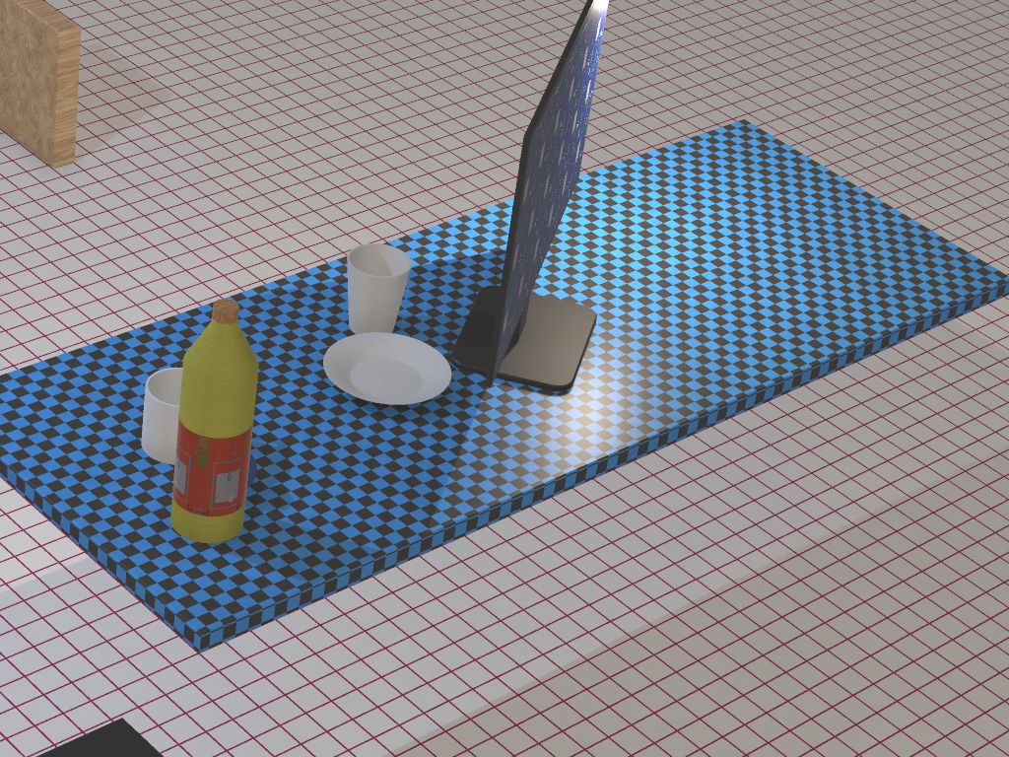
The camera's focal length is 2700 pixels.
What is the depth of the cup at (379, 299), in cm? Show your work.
Actual size ≈ 12.1 cm
Edge pixels: (379, 243), (379, 331)
Size in the image = 331 - 243 = 88 px
Depth = focal length × actual size / size in the image = 2700 × 12.1 / 88 = 371.2 cm
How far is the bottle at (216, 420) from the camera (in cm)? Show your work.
Actual size ≈ 8.6 cm
Edge pixels: (178, 417), (252, 424)
Size in the image = √((252 - 178)² + (424 - 417)²) = 74 px
Depth = focal length × actual size / size in the image = 2700 × 8.6 / 74 = 313.8 cm
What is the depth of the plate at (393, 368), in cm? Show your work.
Actual size ≈ 17.0 cm
Edge pixels: (323, 363), (450, 373)
Size in the image = √((450 - 323)² + (373 - 363)²) = 127 px
Depth = focal length × actual size / size in the image = 2700 × 17.0 / 127 = 361.4 cm
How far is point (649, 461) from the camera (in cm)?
457.4
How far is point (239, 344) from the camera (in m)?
3.12
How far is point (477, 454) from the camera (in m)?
3.47
